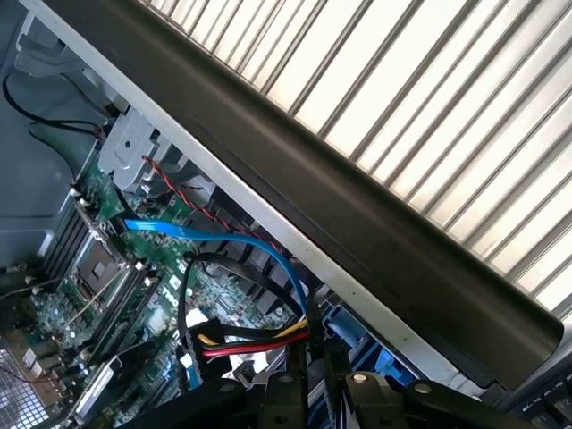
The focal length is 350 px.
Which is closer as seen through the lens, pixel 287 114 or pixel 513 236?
pixel 287 114

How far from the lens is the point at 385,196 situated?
0.155 meters

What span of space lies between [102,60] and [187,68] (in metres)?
0.066

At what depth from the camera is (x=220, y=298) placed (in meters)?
0.363

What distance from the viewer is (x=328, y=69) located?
33.4 cm

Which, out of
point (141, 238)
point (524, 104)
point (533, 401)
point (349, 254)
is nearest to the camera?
point (349, 254)

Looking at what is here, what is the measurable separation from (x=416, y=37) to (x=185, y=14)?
0.254 metres

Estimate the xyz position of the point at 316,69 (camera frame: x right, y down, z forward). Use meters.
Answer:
(0.030, -0.144, 0.338)

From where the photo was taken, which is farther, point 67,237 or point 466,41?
point 67,237

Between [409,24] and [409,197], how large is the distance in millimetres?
151

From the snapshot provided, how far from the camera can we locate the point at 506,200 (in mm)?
277

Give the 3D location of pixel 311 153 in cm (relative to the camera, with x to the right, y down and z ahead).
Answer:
(1.2, -3.1, 16.4)

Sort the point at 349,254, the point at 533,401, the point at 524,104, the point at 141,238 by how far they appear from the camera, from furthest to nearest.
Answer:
1. the point at 141,238
2. the point at 524,104
3. the point at 533,401
4. the point at 349,254

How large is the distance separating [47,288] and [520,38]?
58.8 centimetres

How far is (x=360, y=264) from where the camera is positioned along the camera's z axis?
5.98 inches

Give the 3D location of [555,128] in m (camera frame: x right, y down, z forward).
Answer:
(0.205, -0.068, 0.263)

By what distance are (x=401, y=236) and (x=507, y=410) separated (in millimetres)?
218

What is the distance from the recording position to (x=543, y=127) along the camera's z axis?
26.6cm

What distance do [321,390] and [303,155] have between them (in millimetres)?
120

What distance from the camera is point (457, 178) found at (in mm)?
291

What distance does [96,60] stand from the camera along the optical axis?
21.6 centimetres

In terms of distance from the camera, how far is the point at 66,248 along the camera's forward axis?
452 millimetres
